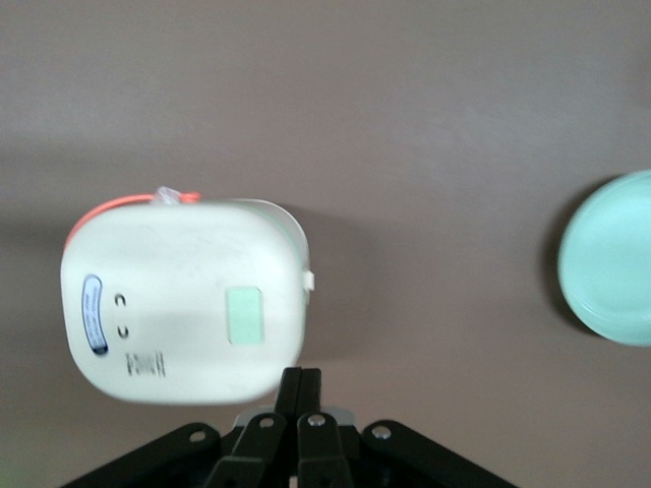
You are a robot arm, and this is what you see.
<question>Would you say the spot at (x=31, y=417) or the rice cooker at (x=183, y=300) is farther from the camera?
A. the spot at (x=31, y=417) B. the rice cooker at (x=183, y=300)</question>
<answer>A. the spot at (x=31, y=417)</answer>
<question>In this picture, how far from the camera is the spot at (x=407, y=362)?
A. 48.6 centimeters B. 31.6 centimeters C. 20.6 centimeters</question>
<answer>A. 48.6 centimeters</answer>
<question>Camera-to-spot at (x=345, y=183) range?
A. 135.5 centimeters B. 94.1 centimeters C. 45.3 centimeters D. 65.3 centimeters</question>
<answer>C. 45.3 centimeters</answer>
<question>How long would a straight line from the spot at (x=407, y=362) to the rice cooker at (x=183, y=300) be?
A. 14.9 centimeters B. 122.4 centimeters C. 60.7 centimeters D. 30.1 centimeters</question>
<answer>D. 30.1 centimeters</answer>
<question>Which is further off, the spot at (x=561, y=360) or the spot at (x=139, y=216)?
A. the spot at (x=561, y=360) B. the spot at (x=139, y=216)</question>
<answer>A. the spot at (x=561, y=360)</answer>
